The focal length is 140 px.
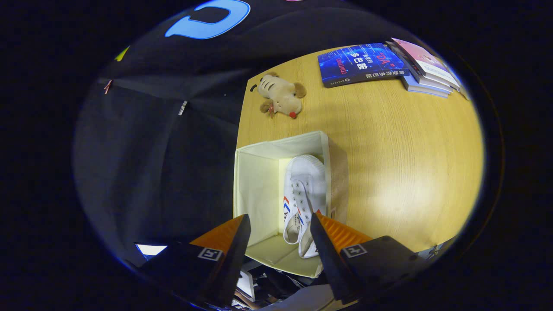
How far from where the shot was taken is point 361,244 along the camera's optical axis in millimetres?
66

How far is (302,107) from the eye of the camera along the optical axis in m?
0.42

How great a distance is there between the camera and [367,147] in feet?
0.96

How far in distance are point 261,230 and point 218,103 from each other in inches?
38.31

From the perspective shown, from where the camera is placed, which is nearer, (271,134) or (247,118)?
(271,134)

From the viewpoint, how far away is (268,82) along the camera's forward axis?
0.45 m

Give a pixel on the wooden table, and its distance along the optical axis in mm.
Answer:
(402,164), 230 mm

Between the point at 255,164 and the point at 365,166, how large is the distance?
0.891 ft

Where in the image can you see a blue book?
[360,64]

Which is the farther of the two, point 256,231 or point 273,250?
point 256,231

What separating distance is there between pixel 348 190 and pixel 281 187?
0.20 m

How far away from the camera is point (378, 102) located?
0.27m

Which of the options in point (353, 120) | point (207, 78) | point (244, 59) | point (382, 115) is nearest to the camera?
point (382, 115)

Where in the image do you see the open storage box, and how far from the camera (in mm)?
(255, 181), 351 mm

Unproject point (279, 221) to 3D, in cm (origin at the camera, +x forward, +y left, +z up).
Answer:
(41.0, 0.2, -21.8)

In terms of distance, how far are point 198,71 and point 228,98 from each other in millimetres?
350

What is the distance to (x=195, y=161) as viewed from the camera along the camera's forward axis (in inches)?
33.33

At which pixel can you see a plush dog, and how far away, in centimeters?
(281, 95), 40.1 centimeters

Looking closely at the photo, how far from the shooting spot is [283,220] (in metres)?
0.41

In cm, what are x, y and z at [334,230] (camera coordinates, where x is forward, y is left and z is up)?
(10.1, -4.6, -6.8)

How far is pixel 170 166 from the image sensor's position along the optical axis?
0.71 metres
